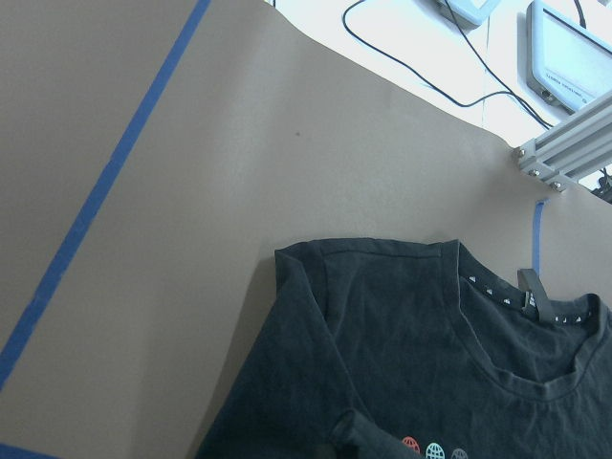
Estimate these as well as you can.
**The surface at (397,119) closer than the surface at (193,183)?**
Nope

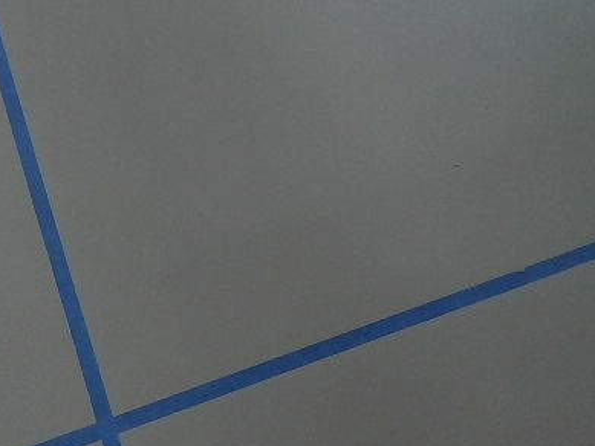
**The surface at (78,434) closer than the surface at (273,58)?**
Yep

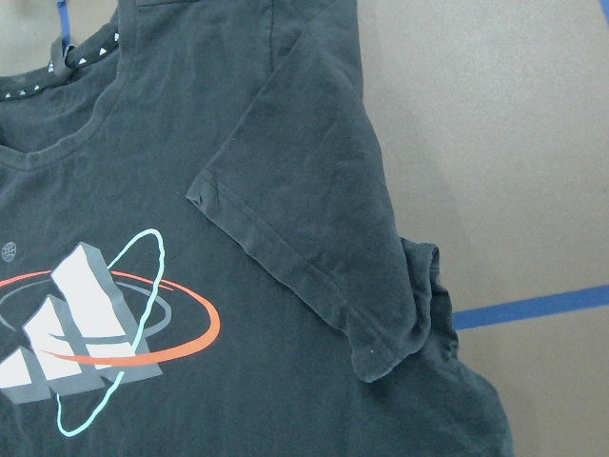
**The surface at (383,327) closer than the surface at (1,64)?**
Yep

